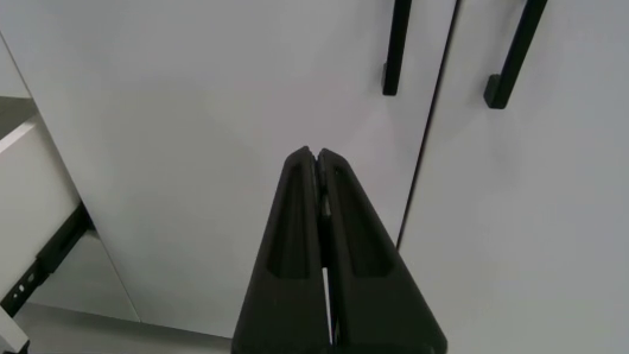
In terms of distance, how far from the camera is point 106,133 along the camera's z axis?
37.1 cm

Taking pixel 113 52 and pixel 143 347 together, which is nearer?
pixel 113 52

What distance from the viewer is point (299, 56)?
0.295m

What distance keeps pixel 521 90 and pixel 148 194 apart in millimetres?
368

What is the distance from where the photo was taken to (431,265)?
1.381 ft

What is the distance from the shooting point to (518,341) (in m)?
0.483

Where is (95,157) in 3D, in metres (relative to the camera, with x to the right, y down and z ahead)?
(-0.234, -0.021, 0.394)

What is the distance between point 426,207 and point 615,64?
0.174m

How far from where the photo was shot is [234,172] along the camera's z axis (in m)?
0.382

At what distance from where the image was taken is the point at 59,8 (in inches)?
11.50

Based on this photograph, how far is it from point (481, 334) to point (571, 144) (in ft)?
0.935

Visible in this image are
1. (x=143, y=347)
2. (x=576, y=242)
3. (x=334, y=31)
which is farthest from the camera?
(x=143, y=347)

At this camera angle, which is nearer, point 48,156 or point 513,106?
point 513,106

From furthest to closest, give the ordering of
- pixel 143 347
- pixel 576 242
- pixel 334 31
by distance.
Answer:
1. pixel 143 347
2. pixel 576 242
3. pixel 334 31

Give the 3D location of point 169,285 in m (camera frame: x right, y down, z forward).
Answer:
(-0.209, 0.156, 0.539)

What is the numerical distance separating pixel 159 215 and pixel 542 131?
389mm

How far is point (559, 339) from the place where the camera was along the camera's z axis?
46.9 cm

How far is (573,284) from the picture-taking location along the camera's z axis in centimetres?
40.6

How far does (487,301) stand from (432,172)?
0.643ft

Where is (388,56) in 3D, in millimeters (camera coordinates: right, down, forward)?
(49, -81, 262)

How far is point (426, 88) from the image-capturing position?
0.961 feet

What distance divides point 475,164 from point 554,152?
57 millimetres

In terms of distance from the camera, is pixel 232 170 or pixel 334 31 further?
pixel 232 170
